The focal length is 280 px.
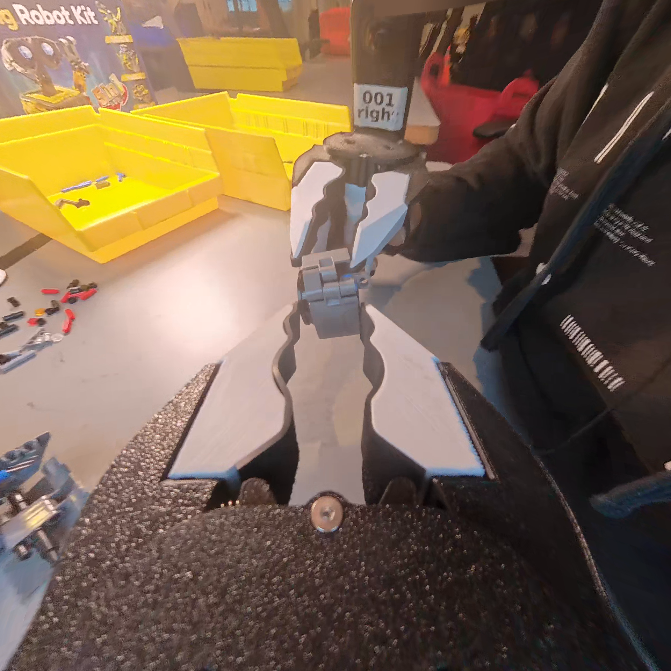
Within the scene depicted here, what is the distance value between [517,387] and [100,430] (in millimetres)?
319

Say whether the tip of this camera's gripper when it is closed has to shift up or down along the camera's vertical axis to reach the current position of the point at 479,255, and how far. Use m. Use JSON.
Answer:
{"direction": "up", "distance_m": 0.087}

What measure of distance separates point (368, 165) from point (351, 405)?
0.592ft

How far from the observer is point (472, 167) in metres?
0.309

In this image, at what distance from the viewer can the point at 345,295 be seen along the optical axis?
0.433ft

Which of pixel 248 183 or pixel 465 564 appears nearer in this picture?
pixel 465 564

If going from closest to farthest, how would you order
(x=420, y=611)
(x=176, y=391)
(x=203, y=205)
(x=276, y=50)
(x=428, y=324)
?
1. (x=420, y=611)
2. (x=176, y=391)
3. (x=428, y=324)
4. (x=203, y=205)
5. (x=276, y=50)

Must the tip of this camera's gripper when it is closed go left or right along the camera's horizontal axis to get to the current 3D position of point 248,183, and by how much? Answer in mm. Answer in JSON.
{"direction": "left", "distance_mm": 134}

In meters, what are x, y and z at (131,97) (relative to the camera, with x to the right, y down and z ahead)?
(-0.378, -0.442, 0.523)

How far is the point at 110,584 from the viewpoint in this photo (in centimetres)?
4.5

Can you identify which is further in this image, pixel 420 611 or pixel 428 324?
pixel 428 324

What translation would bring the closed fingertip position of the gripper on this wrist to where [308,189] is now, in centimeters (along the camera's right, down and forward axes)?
(-1.7, -7.9, 2.7)

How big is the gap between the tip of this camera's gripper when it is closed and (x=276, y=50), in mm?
951

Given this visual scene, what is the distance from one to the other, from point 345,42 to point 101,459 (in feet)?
11.173

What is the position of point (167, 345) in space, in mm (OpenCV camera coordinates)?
(-155, 10, 260)

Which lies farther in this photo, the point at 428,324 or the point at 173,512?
the point at 428,324

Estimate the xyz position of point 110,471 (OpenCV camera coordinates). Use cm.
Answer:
(-5.3, 3.2, 6.6)

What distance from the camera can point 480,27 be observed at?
1022 mm

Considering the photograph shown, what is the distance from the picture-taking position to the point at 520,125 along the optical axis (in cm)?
29.1

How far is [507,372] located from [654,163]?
15.5cm

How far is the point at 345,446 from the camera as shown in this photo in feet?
0.657

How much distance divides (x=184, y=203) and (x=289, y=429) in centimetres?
41.3

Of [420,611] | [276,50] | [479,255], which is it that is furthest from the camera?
[276,50]

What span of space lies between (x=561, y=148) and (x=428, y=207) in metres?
0.118

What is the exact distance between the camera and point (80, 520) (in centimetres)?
5.7

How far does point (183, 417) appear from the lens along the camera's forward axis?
75 mm

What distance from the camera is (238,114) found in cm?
57.2
